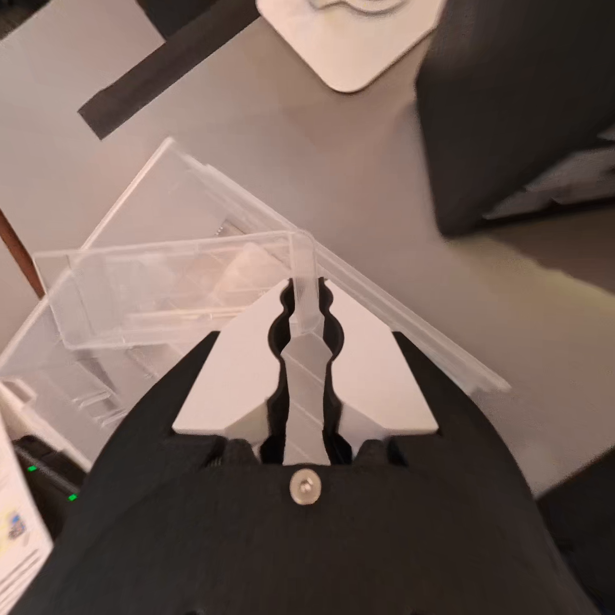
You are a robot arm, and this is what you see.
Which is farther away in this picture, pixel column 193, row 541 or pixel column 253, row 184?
Pixel column 253, row 184.
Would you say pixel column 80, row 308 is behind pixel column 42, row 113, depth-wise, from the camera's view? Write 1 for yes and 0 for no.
0
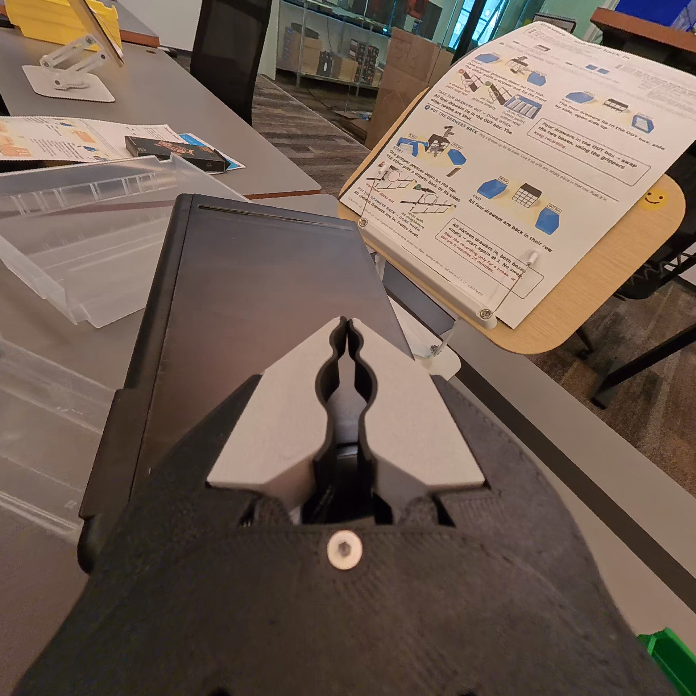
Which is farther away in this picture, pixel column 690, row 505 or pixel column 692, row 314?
Pixel column 692, row 314.
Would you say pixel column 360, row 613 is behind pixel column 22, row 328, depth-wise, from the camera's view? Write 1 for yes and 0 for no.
0
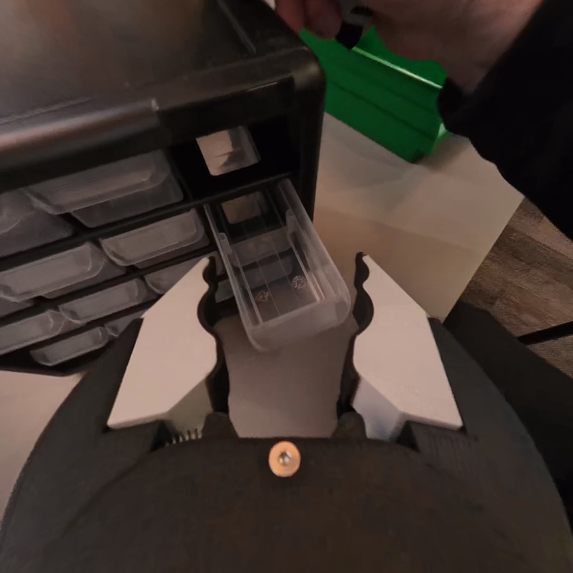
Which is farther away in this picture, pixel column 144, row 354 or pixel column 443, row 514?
Pixel column 144, row 354.
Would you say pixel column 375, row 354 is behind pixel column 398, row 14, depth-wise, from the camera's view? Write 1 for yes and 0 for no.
0
